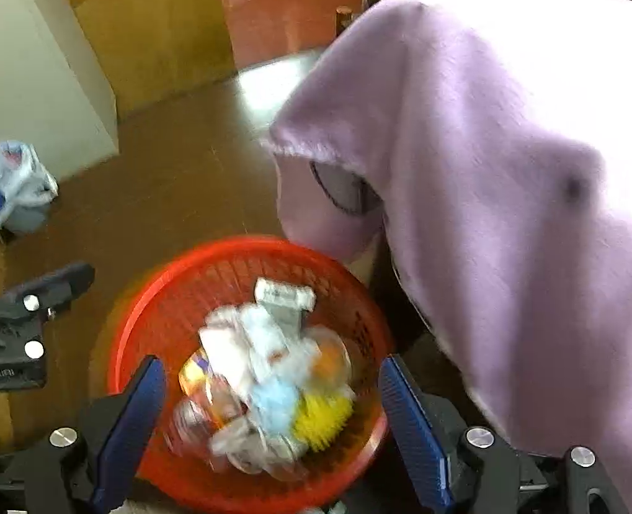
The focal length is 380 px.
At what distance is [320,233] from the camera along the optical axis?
0.293m

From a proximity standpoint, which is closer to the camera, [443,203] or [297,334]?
[443,203]

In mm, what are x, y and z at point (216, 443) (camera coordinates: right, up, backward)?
(-80, -156, -284)

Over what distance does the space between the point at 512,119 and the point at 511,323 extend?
2.73 inches

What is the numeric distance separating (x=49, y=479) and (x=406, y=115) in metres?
0.158

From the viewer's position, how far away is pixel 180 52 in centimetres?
127.3

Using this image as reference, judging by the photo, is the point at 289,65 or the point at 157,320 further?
the point at 289,65

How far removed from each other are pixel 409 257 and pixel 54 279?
157 millimetres

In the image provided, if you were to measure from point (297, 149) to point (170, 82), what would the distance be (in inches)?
55.58

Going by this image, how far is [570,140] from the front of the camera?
0.098 m

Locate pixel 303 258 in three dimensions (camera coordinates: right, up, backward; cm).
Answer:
(-0.9, -0.1, -28.9)

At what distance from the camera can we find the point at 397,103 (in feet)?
0.517

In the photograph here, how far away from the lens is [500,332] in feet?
0.409

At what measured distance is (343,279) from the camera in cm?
28.1

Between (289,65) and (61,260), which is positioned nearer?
(61,260)

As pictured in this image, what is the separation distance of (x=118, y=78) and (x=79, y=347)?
103.1 centimetres

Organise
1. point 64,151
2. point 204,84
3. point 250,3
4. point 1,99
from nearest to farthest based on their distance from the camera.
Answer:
point 1,99, point 64,151, point 204,84, point 250,3

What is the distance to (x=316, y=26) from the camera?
1755 mm

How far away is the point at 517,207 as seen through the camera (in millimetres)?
113

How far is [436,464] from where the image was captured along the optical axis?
0.070 meters

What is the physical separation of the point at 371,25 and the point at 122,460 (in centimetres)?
17.9

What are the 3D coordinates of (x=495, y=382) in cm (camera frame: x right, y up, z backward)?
(7.0, -4.7, -13.0)

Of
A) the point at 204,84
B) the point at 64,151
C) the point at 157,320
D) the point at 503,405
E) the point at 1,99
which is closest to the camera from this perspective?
the point at 503,405
